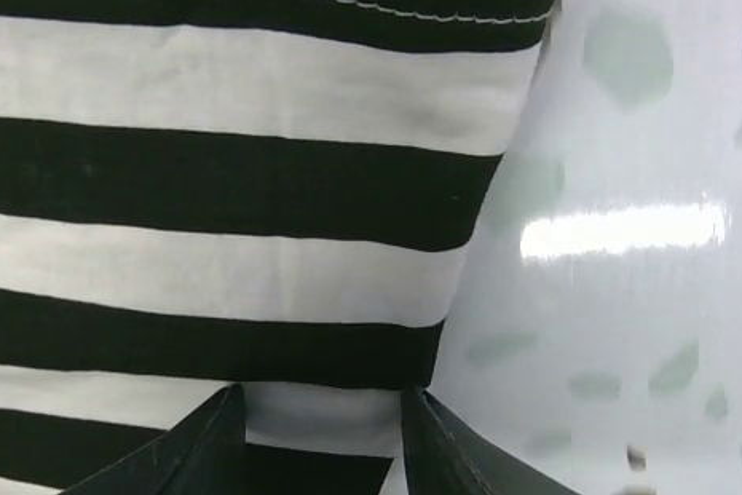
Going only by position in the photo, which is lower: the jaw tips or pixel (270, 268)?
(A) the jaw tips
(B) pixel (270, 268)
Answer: A
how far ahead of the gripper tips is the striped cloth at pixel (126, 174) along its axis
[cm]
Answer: 2.2 cm.
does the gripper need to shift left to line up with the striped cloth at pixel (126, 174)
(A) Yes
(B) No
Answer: A
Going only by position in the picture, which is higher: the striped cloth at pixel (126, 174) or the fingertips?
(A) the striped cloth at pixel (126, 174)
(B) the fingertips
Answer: A
